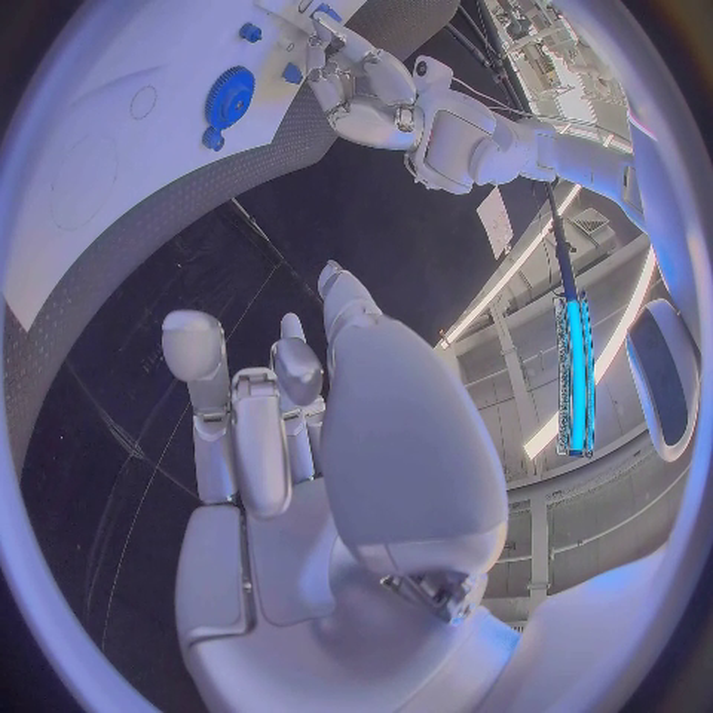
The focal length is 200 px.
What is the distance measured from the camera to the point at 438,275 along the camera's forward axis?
1053mm

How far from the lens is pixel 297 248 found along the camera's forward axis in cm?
90.6

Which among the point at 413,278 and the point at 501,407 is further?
the point at 501,407

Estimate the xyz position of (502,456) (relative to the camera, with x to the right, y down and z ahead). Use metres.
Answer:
(1.938, 1.028, 1.984)

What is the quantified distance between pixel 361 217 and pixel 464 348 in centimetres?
288.7

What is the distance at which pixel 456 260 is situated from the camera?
3.335 feet

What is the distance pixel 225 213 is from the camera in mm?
653

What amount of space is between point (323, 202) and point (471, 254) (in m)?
0.870

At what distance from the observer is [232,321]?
0.688 metres

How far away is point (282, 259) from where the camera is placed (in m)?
0.880

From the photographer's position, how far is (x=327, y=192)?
81.1cm

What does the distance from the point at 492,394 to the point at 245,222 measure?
120.37 inches

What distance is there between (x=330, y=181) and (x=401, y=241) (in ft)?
1.402

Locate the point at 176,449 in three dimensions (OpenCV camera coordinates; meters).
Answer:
(-0.585, 0.252, 0.491)

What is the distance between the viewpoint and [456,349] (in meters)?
3.162

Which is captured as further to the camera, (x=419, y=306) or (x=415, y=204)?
(x=419, y=306)

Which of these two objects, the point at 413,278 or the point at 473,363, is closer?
the point at 413,278

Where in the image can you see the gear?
[230,100]
